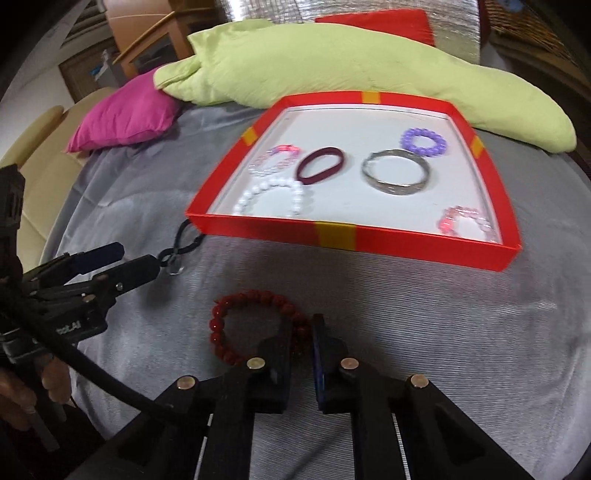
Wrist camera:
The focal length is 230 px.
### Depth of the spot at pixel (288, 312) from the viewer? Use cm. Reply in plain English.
It's 13.6 cm away.

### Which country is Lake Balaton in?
Hungary

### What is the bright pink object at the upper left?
It is a pink pillow or cushion.

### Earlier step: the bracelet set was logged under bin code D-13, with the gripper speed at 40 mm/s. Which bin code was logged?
The logged bin code was D-13.

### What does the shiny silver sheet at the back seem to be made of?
Metallic foil

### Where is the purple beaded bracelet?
The purple beaded bracelet is in the red-rimmed tray with the white base.

